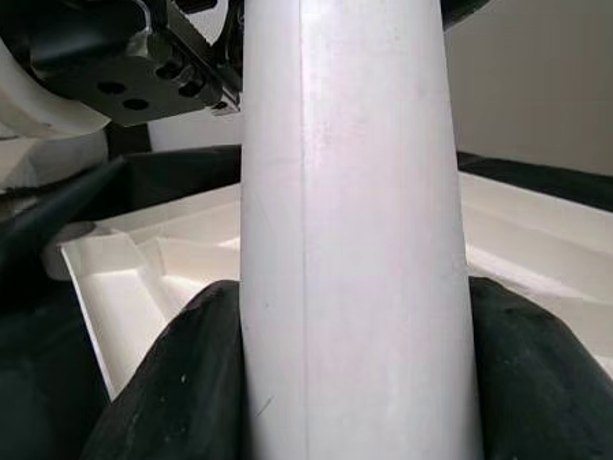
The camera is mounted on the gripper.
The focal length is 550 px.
* **the leg at pixel column 347, row 268 camera depth (cm):** 7.1
* **the point at column 10, row 103 depth value (cm):** 13.2
* **3D distance between the point at column 164, row 423 and the leg at pixel column 347, row 268 (cm):** 2.9
* **depth of the point at column 314, row 268 (cm):** 7.2
* **the point at column 504, row 329 depth value (cm):** 7.1
* **lens-to-point at column 496, row 285 distance (cm):** 8.3
* **farther item, the point at column 41, row 77 vs the point at column 516, row 453:** point at column 41, row 77
* **estimated 3D distance, the point at column 314, row 268 to the point at column 504, row 329 (cm):** 2.6
